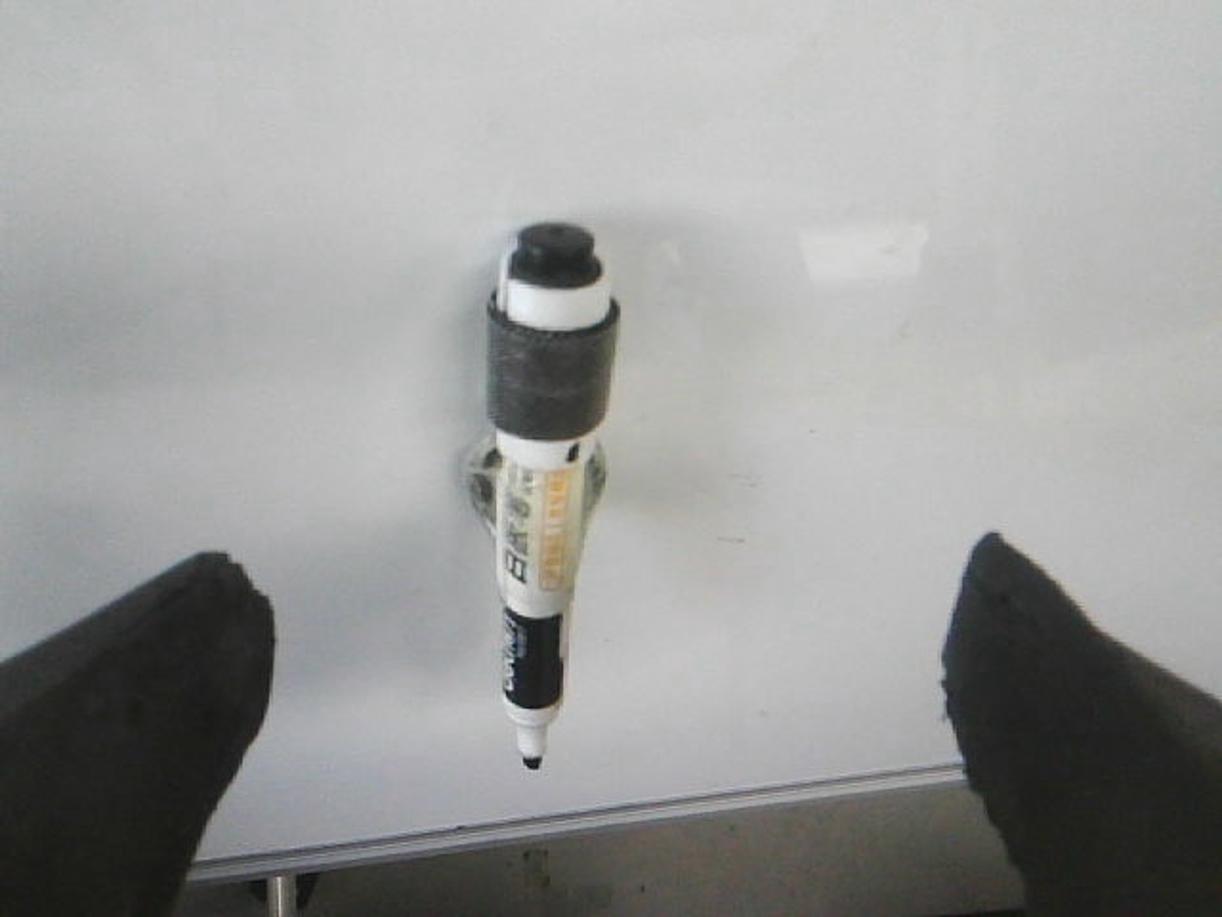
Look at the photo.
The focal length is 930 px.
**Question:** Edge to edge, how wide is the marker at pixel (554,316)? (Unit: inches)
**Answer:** 0.8 in

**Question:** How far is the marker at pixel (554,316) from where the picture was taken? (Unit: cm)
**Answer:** 15.5 cm

